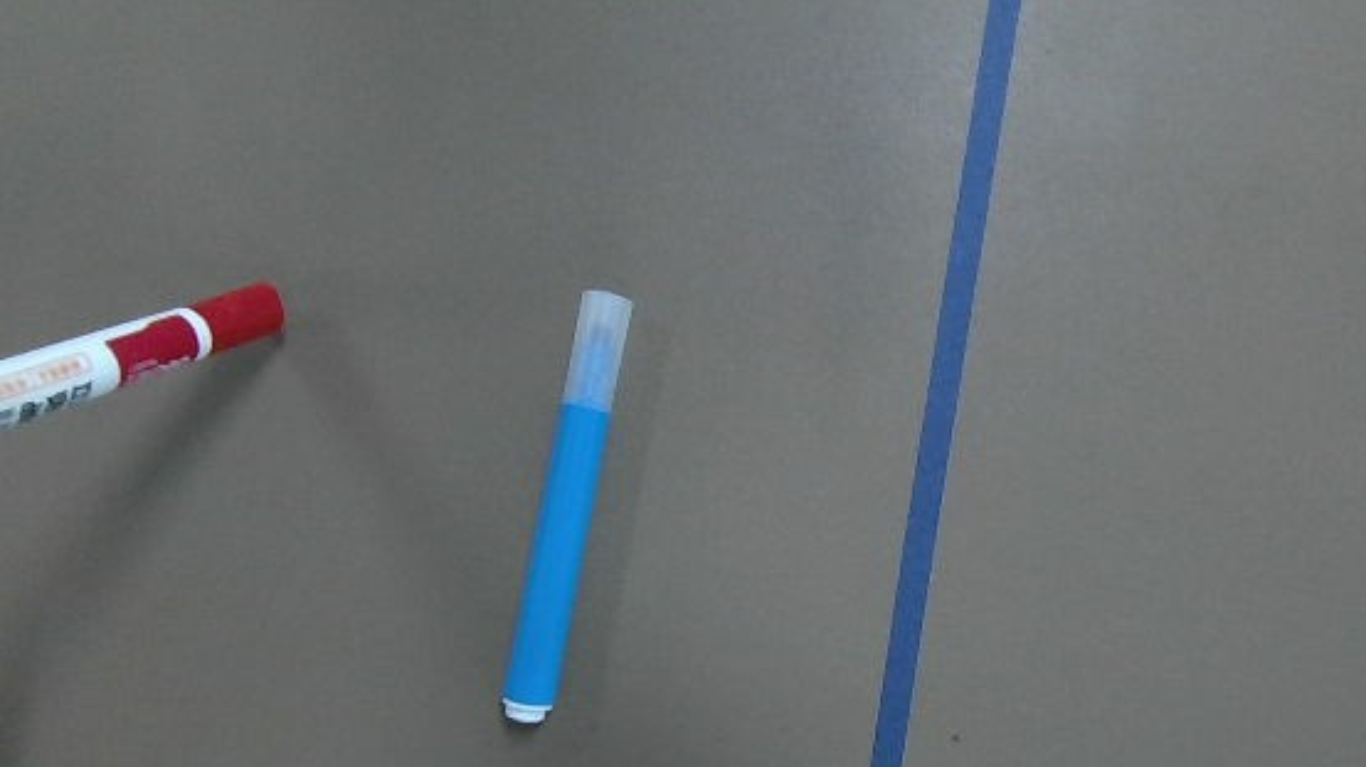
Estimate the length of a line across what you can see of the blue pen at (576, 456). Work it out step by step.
Real size: about 13.2 cm
Edges: (524, 720), (609, 294)
Size in the image = sqrt((609 - 524)^2 + (720 - 294)^2) = 434 px
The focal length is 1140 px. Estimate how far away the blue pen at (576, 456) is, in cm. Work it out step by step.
Depth = focal length * real size / size in the image = 1140 * 13.2 / 434 = 34.7 cm
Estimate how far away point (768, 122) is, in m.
0.359
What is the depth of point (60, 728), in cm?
35.1
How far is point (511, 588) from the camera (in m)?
0.357
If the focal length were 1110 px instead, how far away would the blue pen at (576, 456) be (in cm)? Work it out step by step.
Depth = focal length * real size / size in the image = 1110 * 13.2 / 434 = 33.8 cm
